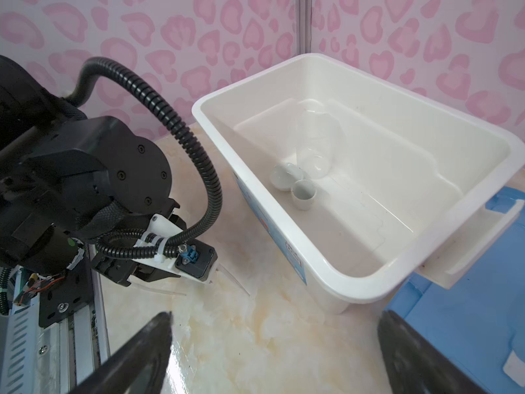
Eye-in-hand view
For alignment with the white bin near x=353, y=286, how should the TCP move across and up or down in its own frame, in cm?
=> 5.4 cm right, 2.7 cm down
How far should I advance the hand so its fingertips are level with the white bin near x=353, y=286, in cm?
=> 4.3 cm
